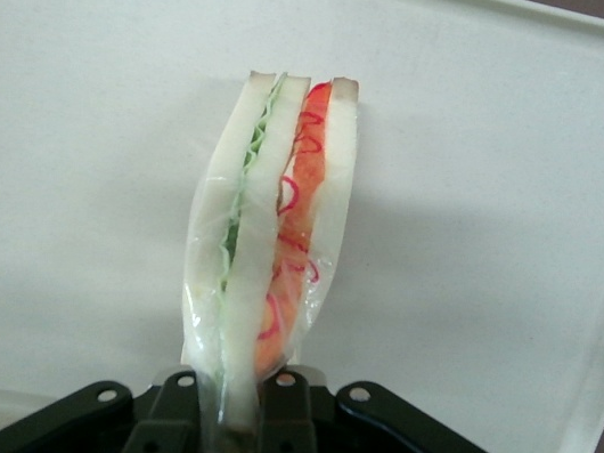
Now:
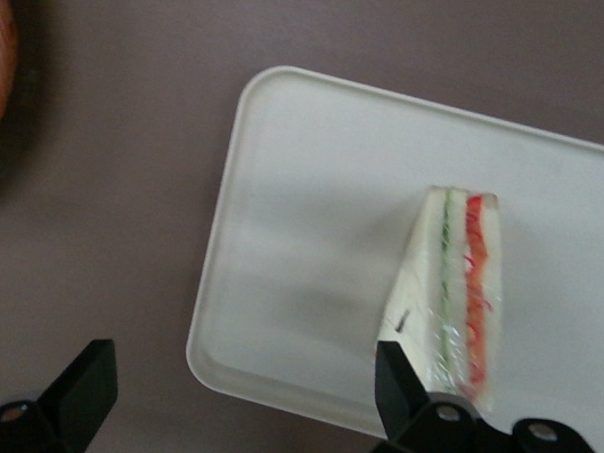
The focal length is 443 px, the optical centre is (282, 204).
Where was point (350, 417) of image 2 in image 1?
hidden
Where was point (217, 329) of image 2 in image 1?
out of view
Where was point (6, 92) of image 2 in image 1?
out of view
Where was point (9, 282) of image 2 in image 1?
out of view
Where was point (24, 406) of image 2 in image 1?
on the gripper
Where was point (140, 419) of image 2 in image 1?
out of view
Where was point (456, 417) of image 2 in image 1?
on the gripper
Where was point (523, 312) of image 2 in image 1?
[414, 280]
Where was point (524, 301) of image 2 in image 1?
[415, 264]
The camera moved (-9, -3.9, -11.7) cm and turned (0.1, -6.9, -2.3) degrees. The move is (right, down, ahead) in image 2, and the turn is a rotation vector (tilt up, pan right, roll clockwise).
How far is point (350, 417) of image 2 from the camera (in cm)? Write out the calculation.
Match in image 1: hidden, so can't triangulate
Estimated depth ~ 37.0 cm
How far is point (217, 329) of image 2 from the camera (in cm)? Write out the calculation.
Match in image 1: out of view, so can't triangulate
Estimated depth ~ 36.6 cm
